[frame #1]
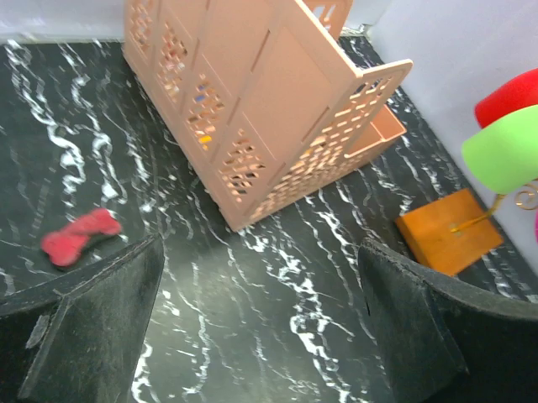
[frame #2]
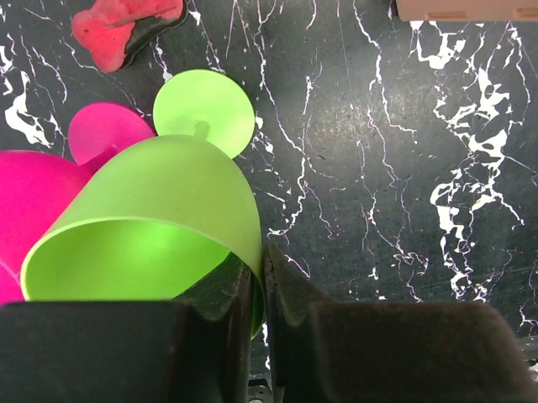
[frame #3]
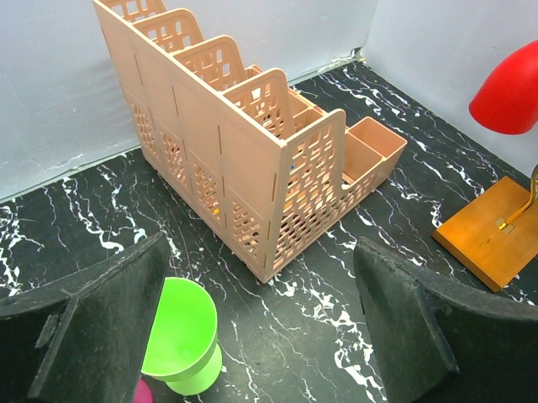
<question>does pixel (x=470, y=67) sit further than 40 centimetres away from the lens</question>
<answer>yes</answer>
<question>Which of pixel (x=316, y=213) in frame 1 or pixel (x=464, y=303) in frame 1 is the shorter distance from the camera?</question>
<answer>pixel (x=464, y=303) in frame 1</answer>
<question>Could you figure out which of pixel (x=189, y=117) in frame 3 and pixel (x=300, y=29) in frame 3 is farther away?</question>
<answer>pixel (x=300, y=29) in frame 3</answer>
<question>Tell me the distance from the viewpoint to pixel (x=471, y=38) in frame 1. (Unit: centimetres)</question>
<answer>about 65.7 centimetres</answer>
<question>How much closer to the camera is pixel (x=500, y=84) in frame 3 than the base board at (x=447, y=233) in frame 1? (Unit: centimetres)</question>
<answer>14.3 centimetres</answer>
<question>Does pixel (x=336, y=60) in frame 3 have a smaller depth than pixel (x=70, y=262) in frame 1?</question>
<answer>no</answer>
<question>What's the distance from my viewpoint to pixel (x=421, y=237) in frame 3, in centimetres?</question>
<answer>about 53.3 centimetres</answer>
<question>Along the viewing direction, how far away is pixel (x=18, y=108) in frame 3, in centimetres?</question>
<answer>about 48.4 centimetres</answer>
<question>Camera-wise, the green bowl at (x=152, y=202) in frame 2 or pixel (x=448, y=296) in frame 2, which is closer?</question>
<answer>the green bowl at (x=152, y=202) in frame 2</answer>
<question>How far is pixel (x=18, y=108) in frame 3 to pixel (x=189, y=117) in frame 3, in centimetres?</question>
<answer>about 32.0 centimetres</answer>
